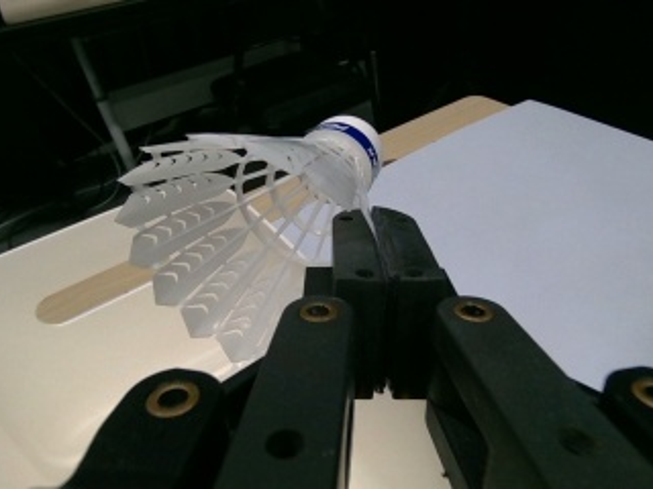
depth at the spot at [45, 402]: 292 mm
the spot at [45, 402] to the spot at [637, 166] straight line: 606 mm
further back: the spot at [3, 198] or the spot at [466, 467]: the spot at [3, 198]
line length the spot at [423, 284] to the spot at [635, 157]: 556 mm
